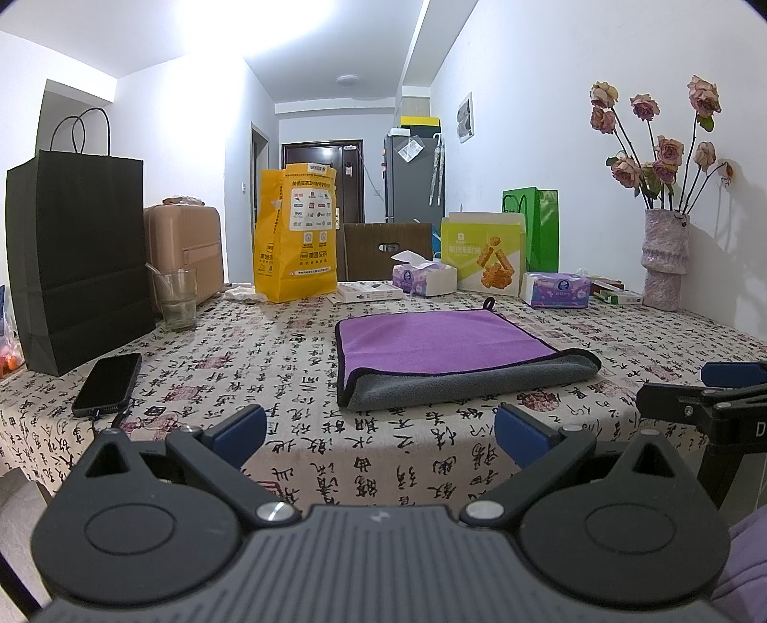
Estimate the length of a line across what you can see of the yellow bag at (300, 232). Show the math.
Physical size ≈ 19.0 cm
Edges: (255, 233), (336, 232)
Size in pixels = √((336 - 255)² + (233 - 232)²) = 81 px
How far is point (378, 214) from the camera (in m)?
4.971
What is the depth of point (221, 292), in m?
0.879
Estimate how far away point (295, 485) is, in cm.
26.6
